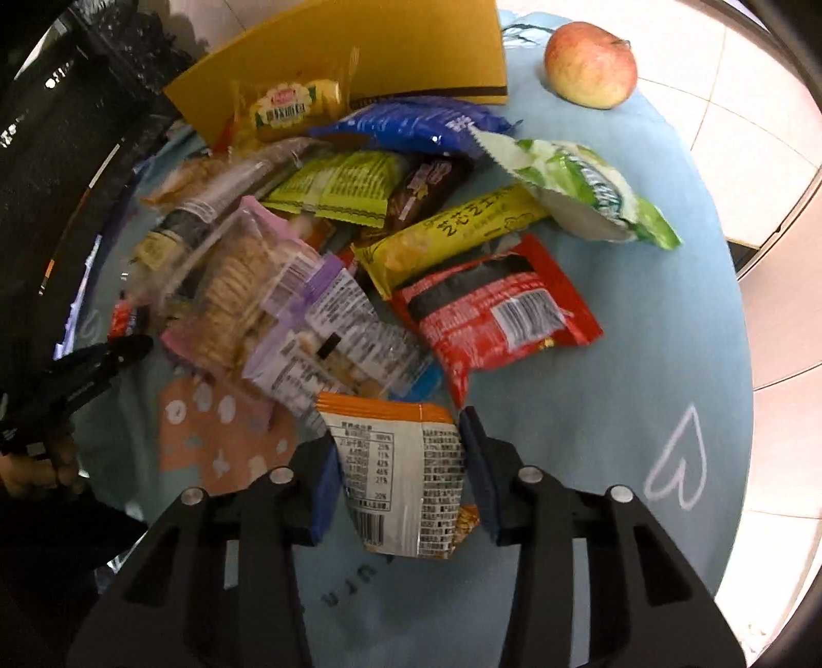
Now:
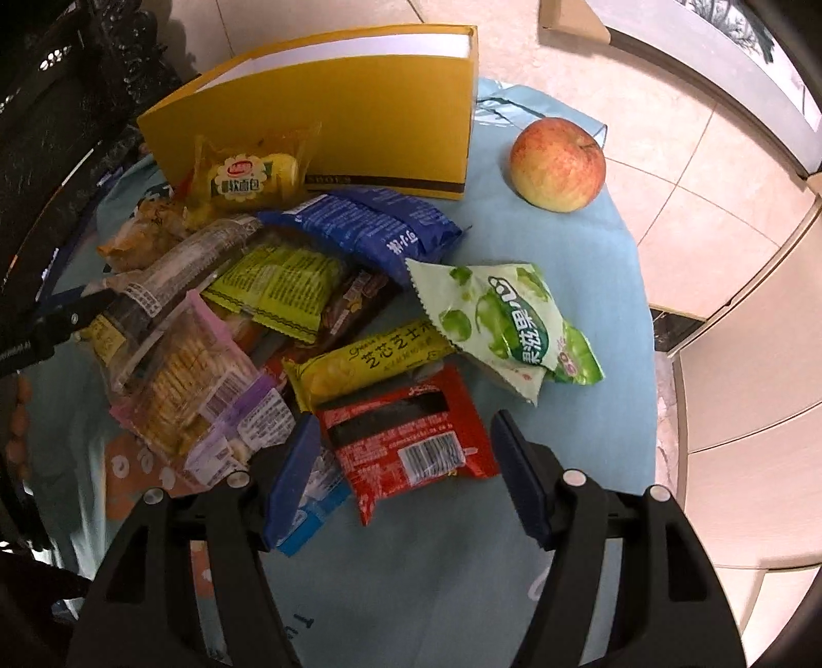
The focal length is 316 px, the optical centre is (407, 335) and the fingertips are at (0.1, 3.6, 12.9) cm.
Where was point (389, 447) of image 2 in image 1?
[480, 307]
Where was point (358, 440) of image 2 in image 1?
[444, 306]
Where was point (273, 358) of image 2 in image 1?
[341, 252]
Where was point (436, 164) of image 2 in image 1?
[476, 70]
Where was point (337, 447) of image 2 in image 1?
[420, 320]
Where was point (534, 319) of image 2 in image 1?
[604, 178]
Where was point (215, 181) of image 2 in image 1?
[258, 113]
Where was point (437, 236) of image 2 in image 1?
[492, 127]
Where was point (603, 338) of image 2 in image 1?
[674, 213]
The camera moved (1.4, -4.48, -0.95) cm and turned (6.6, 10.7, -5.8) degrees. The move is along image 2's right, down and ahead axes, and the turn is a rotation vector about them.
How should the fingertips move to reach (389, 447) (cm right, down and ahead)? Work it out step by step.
Match in image 1: (480, 307)
Lens distortion: small
With the camera's turn undone = (480, 307) rotated by (-6.6, -10.7, 5.8) degrees = (420, 348)
Shift in y = 348 - 447 = -99 px
Pixels from centre = 348 - 335 = 13 px
Depth = (focal length * move down - pixels from centre * move ahead) / shift = (316 * (-4.48) - 13 * (-0.95)) / (-99) = (-1415.68 - (-12.35)) / (-99) = -1403.33 / (-99) = 14.2 cm
Right of the camera ≈ -0.8 cm
Down from the camera ≈ 5.2 cm
Offset = (right, down, depth) - fingertips = (-0.8, 5.2, 14.2) - (0.1, 3.6, 12.9) = (-0.9, 1.6, 1.3) cm
If I closed now, would that point be between the fingertips? no
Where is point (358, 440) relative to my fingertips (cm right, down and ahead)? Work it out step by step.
Match in image 1: (444, 306)
Lens distortion: small
With the camera's turn undone = (444, 306) rotated by (-6.6, -10.7, 5.8) degrees = (386, 343)
Shift in y = 343 - 440 = -97 px
Pixels from centre = 343 - 335 = 8 px
Depth = (focal length * move down - pixels from centre * move ahead) / shift = (316 * (-4.48) - 8 * (-0.95)) / (-97) = (-1415.68 - (-7.6)) / (-97) = -1408.08 / (-97) = 14.5 cm
Right of the camera ≈ -2.4 cm
Down from the camera ≈ 5.1 cm
Offset = (right, down, depth) - fingertips = (-2.4, 5.1, 14.5) - (0.1, 3.6, 12.9) = (-2.5, 1.5, 1.6) cm
If I closed now, would that point be between the fingertips? maybe
